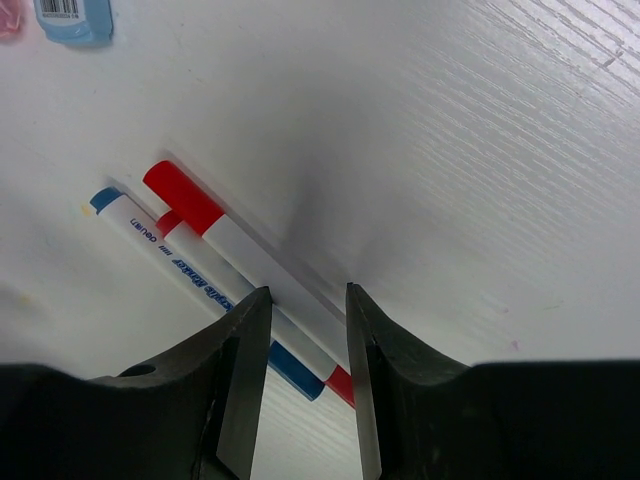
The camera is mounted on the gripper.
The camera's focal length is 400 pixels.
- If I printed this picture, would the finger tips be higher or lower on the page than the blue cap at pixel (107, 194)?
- Lower
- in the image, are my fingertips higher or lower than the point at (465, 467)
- Higher
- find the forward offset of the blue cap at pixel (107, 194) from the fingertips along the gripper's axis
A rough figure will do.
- 3 cm
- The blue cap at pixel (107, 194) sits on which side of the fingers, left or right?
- Left
